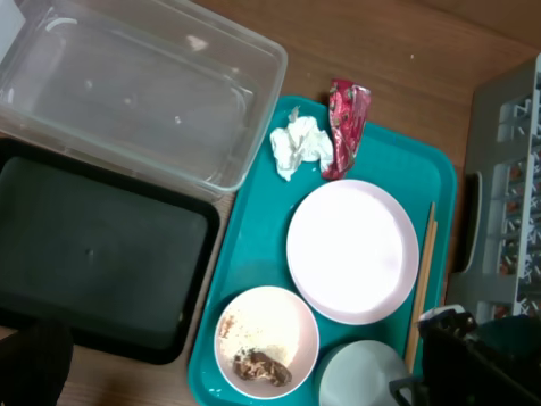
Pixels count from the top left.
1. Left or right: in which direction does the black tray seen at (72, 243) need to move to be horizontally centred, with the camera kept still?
right
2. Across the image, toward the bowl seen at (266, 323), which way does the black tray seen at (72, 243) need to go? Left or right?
right
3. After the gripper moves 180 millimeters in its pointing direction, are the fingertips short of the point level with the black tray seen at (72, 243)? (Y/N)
Y
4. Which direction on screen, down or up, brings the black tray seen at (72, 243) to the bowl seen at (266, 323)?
down
